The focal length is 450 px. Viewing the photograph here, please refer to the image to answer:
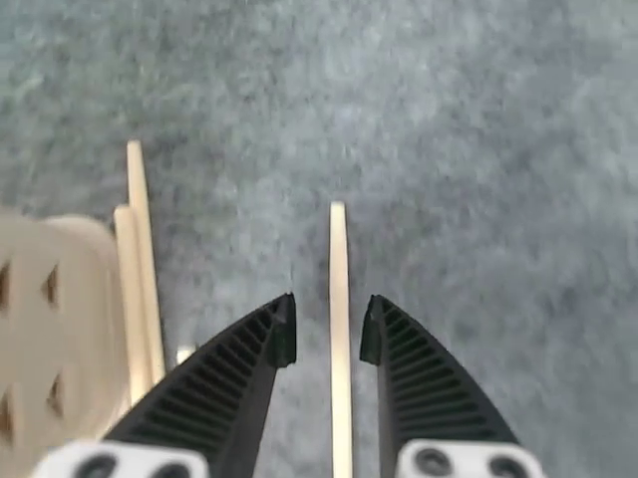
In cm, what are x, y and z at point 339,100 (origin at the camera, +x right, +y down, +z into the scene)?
(0.3, -4.5, 14.6)

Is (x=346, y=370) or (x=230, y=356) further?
(x=346, y=370)

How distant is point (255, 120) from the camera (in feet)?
0.485

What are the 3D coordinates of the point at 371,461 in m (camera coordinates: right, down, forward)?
(0.013, 0.068, 0.139)

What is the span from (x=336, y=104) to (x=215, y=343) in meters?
0.084

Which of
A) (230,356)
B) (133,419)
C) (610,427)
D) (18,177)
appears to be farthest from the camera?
(18,177)

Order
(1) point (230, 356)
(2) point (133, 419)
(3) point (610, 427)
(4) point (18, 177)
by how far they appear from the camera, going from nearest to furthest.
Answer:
(2) point (133, 419)
(1) point (230, 356)
(3) point (610, 427)
(4) point (18, 177)

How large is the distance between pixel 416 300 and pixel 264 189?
6.0 centimetres

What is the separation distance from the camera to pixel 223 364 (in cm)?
9.9

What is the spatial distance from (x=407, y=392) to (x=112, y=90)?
13.5cm

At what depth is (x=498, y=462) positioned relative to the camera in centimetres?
7.4

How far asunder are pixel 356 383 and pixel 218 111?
0.099 metres

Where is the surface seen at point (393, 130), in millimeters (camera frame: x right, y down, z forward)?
(21, -35, 144)

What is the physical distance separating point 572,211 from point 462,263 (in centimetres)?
3.7

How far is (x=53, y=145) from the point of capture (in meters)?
0.153

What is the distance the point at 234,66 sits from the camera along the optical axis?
5.88 inches

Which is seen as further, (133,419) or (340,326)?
(340,326)

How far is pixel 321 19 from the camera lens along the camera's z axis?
148 mm

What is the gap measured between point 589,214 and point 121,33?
0.163 metres

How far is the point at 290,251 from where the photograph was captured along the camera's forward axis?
0.144 metres

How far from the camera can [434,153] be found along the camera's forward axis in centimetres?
14.2

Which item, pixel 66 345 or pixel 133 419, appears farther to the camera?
pixel 66 345

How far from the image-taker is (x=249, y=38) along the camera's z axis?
150mm
